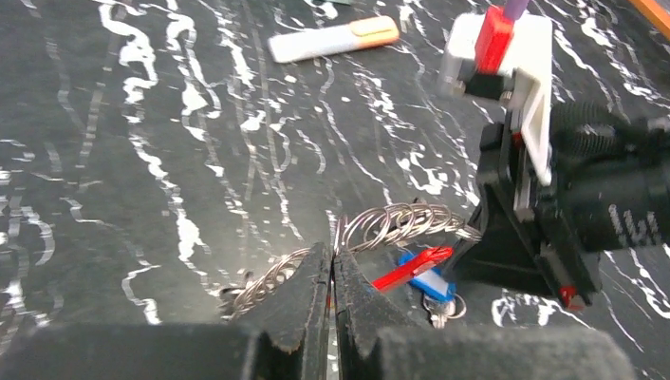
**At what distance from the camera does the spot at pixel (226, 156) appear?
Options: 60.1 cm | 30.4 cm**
30.4 cm

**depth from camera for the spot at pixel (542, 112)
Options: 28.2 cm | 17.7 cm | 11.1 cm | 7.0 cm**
17.7 cm

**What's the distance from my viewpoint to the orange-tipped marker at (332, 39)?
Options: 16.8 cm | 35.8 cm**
35.8 cm

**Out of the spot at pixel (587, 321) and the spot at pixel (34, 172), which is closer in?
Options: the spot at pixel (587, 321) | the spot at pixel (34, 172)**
the spot at pixel (34, 172)

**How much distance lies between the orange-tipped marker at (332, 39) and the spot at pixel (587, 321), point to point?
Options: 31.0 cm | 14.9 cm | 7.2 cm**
31.0 cm

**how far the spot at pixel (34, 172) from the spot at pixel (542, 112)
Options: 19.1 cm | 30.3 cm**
30.3 cm

